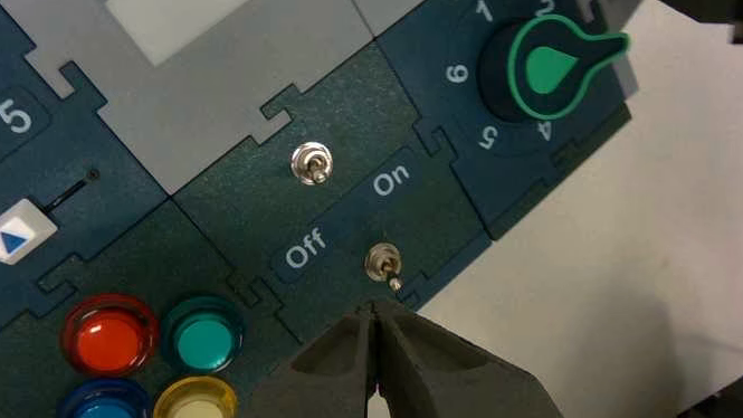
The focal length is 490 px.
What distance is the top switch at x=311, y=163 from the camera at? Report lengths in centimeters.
I'd estimate 19.2 centimeters.
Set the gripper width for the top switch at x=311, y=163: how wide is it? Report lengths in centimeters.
Maybe 1.7 centimeters.
